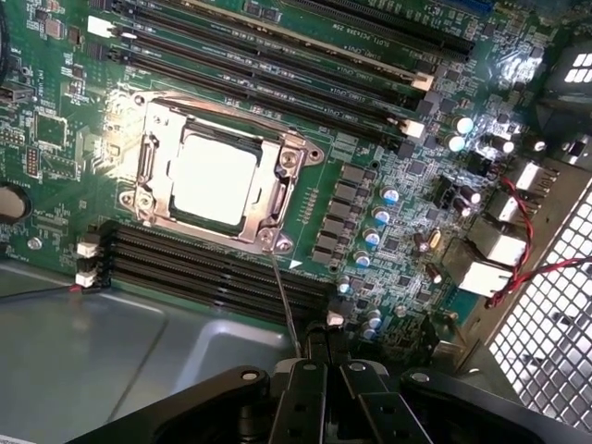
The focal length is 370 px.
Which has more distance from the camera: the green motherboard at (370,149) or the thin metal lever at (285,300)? the thin metal lever
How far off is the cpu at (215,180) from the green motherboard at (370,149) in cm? about 8.3 centimeters
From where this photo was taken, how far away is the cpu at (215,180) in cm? about 19.2 centimeters
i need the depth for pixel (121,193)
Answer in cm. about 20.5 centimeters
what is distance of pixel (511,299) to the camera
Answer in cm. about 18.3 centimeters
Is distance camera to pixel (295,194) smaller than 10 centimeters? no
